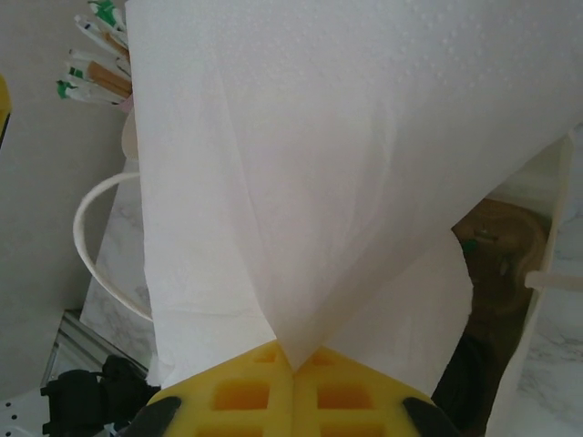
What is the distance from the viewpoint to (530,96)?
0.077 m

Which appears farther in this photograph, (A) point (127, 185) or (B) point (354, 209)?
(A) point (127, 185)

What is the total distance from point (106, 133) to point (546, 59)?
2.816 feet

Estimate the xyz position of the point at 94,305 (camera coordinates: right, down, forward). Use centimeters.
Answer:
(-40.3, 17.2, 72.8)

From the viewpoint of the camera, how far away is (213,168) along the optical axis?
0.103 metres

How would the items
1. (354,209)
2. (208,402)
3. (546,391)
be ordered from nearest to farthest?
(208,402) < (354,209) < (546,391)

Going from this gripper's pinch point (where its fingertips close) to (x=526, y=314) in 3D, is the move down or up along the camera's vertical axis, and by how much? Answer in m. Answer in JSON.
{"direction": "down", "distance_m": 0.050}

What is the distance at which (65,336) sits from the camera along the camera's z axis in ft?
2.505

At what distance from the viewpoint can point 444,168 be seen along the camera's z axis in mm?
84

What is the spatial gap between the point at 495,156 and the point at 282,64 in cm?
5.5

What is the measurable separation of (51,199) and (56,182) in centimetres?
3.7

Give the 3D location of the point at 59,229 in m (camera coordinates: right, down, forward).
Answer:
(-0.483, 0.017, 0.741)

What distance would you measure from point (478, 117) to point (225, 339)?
9.3cm

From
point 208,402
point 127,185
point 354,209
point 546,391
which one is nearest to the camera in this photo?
point 208,402

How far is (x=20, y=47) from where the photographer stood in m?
0.637

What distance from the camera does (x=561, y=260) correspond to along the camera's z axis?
0.326 meters

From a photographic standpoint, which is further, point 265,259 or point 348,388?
point 265,259

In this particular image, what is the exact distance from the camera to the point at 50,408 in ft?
1.530

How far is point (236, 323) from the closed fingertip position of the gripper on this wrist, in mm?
25

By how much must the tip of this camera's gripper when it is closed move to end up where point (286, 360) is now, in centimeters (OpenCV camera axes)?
(-0.2, -0.6, -1.5)

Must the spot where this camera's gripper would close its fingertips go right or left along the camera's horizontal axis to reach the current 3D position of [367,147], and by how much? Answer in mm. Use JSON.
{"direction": "right", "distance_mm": 17}

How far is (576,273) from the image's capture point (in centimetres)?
31.8

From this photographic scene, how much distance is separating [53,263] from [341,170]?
83.8cm

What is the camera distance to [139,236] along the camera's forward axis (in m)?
0.690

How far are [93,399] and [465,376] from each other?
1.608 feet

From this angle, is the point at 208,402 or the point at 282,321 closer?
the point at 208,402

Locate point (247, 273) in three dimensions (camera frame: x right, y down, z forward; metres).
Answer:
(-0.012, 0.015, 0.101)
